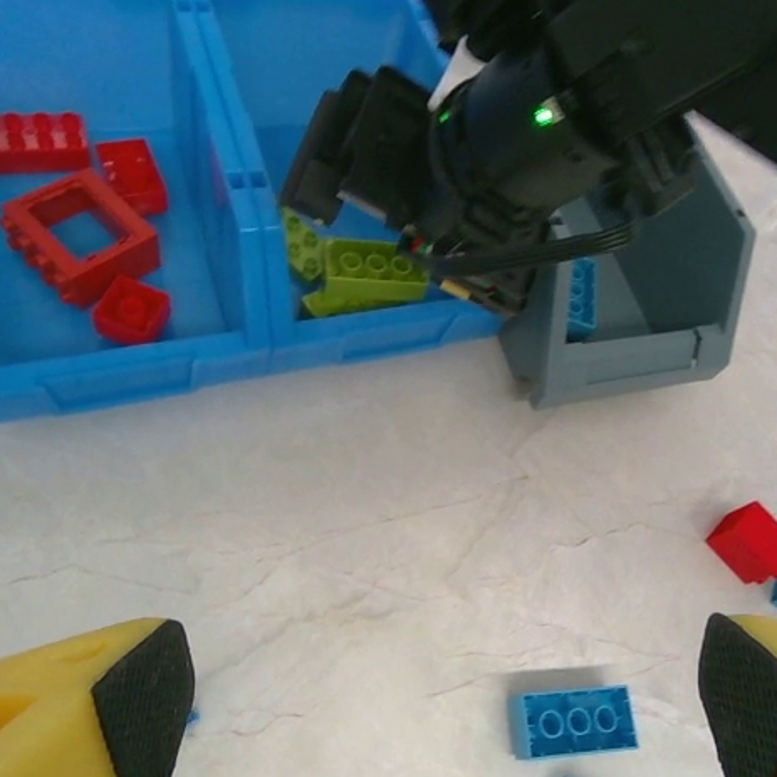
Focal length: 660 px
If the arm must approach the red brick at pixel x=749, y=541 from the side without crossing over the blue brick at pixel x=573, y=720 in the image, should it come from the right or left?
right
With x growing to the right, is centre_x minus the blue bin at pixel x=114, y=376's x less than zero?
no
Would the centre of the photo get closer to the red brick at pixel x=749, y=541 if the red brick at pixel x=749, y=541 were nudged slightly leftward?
yes
